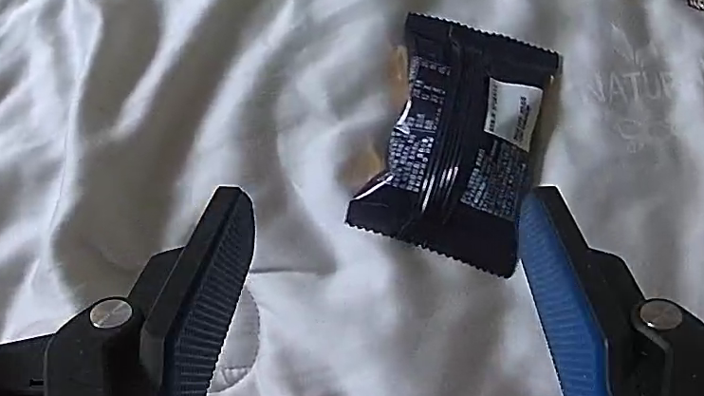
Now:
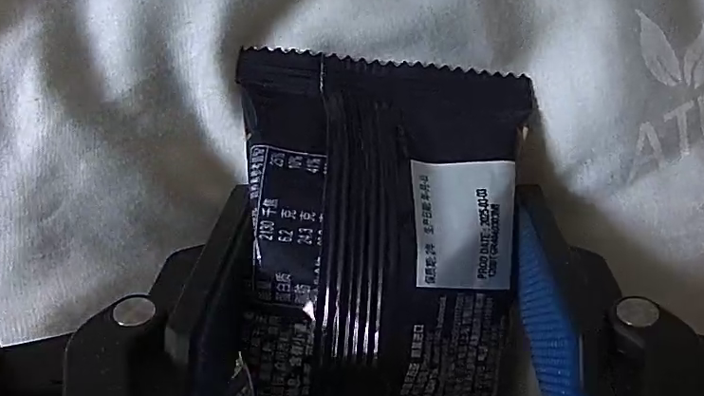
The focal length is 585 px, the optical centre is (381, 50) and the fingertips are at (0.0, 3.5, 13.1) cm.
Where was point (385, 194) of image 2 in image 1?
[476, 90]
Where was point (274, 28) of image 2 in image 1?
[426, 4]
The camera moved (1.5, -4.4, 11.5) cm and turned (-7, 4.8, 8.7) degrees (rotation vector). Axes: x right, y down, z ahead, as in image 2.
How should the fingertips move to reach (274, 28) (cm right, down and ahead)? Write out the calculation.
Match in image 1: (426, 4)
Lens distortion: small
With the camera's turn undone = (426, 4) rotated by (7, -4.8, -8.7) degrees = (364, -71)
Parallax in y = -71 - 28 = -99 px
Pixels from centre = -71 - 50 = -121 px
Depth = (focal length * move down - pixels from centre * move ahead) / parallax = (585 * (-4.4) - (-121) * 11.5) / (-99) = (-2574 - (-1391.5)) / (-99) = -1182.5 / (-99) = 11.9 cm
Right of the camera = (x - centre x) * depth / focal length = (274 - 381) * 11.9 / 585 = -2.2 cm
Down from the camera = (y - centre y) * depth / focal length = (28 - 50) * 11.9 / 585 = -0.4 cm
From the fingertips = (right, down, depth) - fingertips = (-2.2, -0.4, 11.9) - (0.0, 3.5, 13.1) = (-2.2, -3.9, -1.2) cm
Between the fingers? no
